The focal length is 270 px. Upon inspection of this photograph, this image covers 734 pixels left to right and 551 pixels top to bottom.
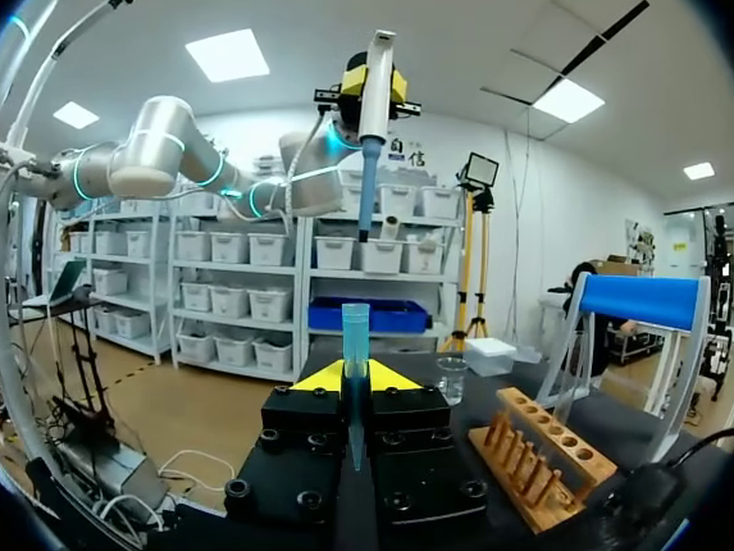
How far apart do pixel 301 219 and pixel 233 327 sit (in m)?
1.14

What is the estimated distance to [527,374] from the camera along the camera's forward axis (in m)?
0.58

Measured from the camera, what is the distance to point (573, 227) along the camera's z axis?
8.419 feet

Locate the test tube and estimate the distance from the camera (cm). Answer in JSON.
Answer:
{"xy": [352, 351], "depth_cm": 10.3}

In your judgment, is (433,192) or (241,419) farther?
(433,192)

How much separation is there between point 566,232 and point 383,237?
2411mm

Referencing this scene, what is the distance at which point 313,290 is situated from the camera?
2.44 m

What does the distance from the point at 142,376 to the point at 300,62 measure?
2927 mm

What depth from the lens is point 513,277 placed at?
8.292 feet

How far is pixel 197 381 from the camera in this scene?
1.77m

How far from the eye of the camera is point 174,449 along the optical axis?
0.94 metres

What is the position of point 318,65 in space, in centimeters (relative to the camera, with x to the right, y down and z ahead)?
(-39.2, -174.5, 173.5)

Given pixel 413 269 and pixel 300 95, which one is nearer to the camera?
pixel 413 269

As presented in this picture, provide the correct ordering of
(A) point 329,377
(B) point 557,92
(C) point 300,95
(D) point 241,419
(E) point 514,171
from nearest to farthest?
1. (A) point 329,377
2. (D) point 241,419
3. (B) point 557,92
4. (C) point 300,95
5. (E) point 514,171

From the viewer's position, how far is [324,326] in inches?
74.54

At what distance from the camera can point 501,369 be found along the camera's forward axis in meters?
0.60

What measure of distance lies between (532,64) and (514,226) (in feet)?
5.42

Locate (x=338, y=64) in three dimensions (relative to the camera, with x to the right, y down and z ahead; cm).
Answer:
(-21.7, -173.0, 172.3)
